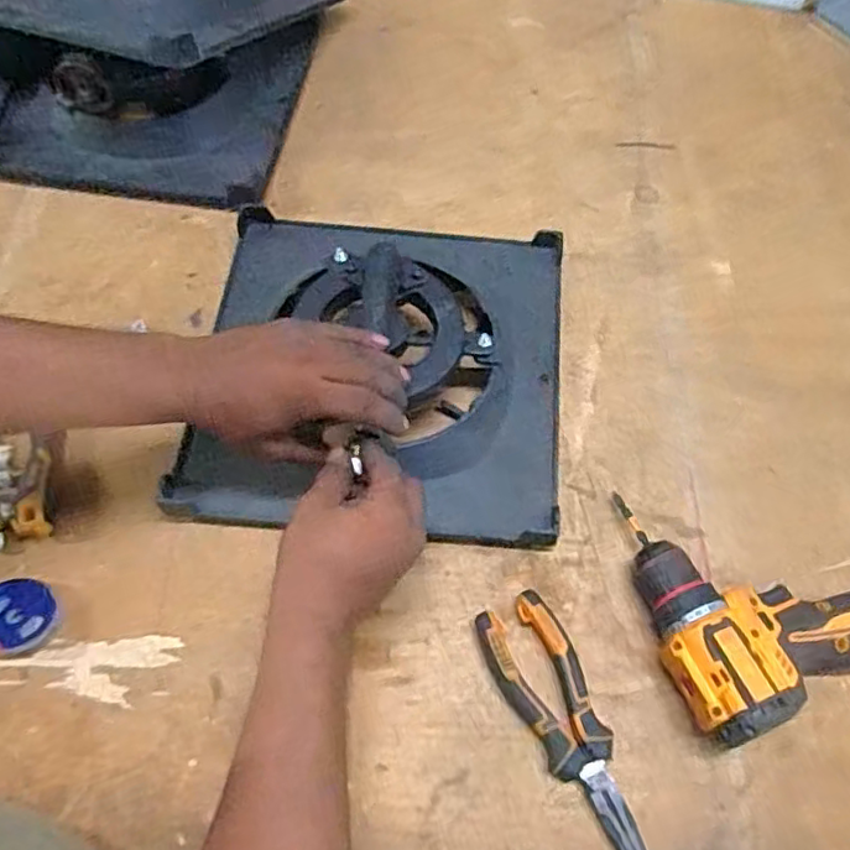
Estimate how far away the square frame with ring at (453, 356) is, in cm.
59.1
